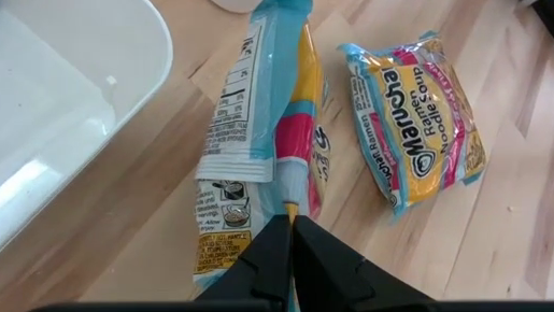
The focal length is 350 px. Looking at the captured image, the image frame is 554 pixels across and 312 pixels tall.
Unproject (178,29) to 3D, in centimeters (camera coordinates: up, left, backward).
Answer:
(7.9, 6.2, -21.7)

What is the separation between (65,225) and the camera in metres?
0.16

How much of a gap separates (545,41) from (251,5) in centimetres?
47.5

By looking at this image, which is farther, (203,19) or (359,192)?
(359,192)

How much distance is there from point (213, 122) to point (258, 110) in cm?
2.0

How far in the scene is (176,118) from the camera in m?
0.20

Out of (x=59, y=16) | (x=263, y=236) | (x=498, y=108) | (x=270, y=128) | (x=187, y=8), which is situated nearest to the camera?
(x=263, y=236)

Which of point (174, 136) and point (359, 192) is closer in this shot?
point (174, 136)

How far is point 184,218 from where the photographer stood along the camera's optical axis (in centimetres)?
19.0

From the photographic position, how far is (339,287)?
2.49 inches

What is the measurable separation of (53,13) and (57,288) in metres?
0.12

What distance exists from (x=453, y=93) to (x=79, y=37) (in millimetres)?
266

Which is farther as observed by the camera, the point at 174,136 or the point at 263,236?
the point at 174,136

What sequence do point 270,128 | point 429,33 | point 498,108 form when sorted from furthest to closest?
point 498,108 > point 429,33 > point 270,128

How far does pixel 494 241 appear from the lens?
338mm

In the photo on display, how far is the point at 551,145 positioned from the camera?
0.44 m

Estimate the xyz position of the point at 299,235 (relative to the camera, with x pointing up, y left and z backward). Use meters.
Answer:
(-0.021, -0.006, -0.091)

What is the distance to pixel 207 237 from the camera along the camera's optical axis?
11.9 centimetres

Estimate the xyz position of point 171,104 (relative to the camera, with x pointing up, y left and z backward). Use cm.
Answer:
(3.0, 6.2, -20.3)

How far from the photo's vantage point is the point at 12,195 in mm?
149

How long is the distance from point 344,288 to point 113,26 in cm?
13.0

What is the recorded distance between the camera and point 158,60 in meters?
0.13

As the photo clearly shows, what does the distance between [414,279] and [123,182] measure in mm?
225
